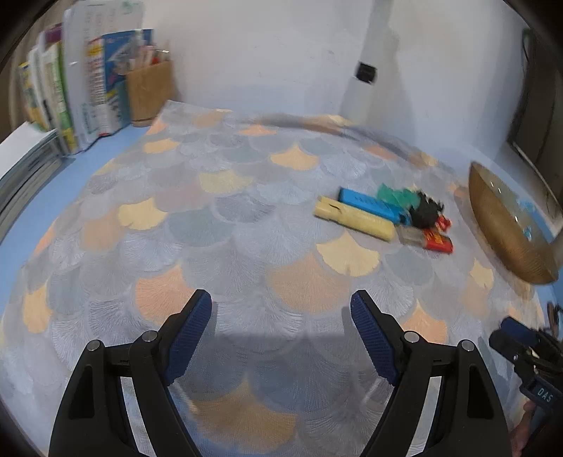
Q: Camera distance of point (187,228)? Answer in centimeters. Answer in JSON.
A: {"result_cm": 16.7}
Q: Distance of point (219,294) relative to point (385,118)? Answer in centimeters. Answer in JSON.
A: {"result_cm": 42.7}
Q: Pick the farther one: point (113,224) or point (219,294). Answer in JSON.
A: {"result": "point (113,224)"}
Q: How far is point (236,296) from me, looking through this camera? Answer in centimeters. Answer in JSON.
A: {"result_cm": 13.5}
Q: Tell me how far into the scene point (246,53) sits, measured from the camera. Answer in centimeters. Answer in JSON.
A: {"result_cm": 29.3}
